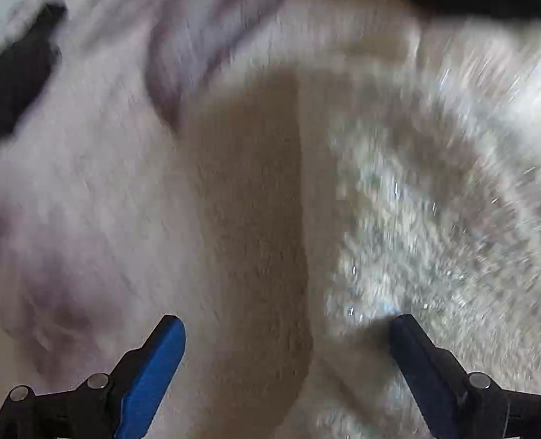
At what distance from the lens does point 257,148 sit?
6.31 inches

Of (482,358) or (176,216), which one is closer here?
(482,358)

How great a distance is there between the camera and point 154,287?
161 millimetres

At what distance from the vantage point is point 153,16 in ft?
0.735

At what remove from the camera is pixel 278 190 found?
0.501 feet

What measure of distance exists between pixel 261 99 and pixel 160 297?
0.410 feet

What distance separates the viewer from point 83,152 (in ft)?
0.651

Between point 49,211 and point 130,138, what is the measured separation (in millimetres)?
91

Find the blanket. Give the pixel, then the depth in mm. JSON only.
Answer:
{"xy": [95, 206], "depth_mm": 183}

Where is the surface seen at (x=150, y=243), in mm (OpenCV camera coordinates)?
(-69, 13, 166)

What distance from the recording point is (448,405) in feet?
0.199

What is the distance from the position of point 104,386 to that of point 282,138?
13.7cm

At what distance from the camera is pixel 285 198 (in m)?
0.151

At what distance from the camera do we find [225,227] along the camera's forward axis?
6.15 inches

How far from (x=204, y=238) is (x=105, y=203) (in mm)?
81

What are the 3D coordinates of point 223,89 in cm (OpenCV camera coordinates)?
(-3.0, -8.1, 17.6)

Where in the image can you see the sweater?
[458,221]

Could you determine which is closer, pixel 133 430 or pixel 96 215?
pixel 133 430

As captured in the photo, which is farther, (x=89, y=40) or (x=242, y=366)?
(x=89, y=40)
